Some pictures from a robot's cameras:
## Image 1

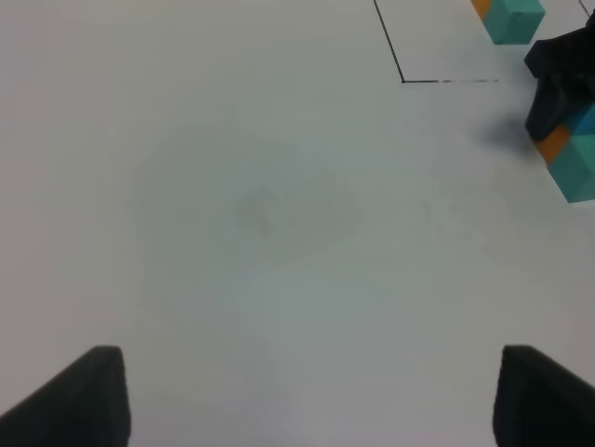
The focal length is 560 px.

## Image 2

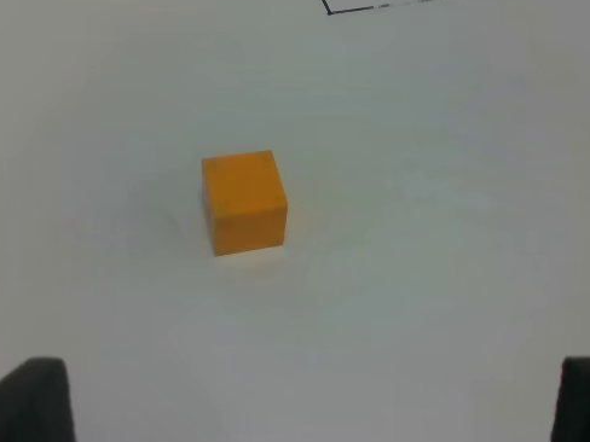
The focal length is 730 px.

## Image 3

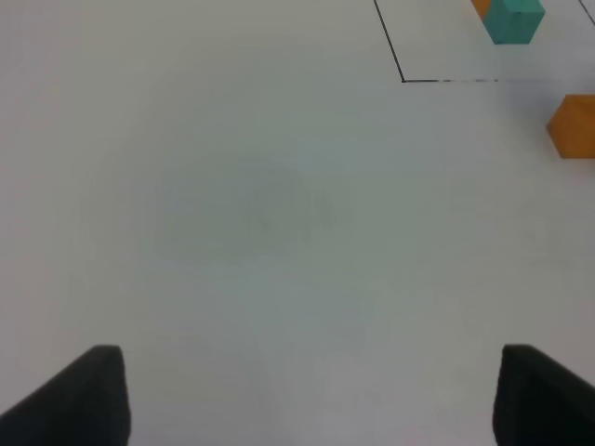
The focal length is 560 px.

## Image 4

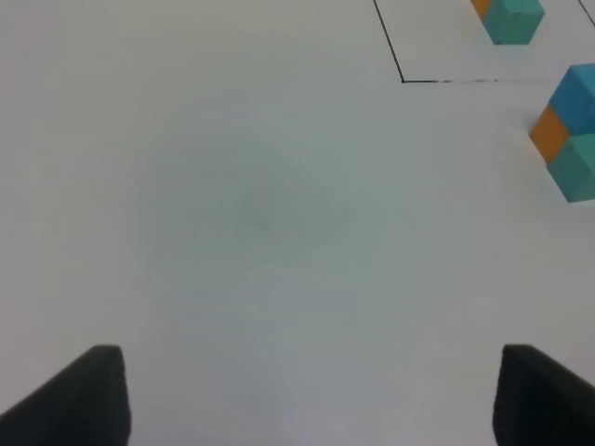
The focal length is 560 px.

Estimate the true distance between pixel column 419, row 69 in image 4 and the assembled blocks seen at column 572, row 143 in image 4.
158 mm
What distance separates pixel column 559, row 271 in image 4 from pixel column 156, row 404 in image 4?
302 mm
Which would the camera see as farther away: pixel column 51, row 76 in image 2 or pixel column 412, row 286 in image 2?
pixel column 51, row 76 in image 2
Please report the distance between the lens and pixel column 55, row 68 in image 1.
483 mm
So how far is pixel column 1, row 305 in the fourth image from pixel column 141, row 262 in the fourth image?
89 mm
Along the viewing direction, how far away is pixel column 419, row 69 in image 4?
538 mm
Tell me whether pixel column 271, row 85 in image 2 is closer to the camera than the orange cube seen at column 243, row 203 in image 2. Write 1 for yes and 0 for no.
0
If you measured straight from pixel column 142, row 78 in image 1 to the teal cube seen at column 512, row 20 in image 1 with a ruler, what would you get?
353 mm
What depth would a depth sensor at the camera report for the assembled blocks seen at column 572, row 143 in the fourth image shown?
451 mm
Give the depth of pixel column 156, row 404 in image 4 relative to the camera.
339 mm
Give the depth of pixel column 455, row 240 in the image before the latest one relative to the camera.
432 mm
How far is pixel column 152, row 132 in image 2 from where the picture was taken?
454 mm
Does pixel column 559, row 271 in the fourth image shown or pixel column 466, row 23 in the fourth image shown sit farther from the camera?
pixel column 466, row 23 in the fourth image shown
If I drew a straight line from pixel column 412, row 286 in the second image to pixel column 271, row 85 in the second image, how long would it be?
169 mm
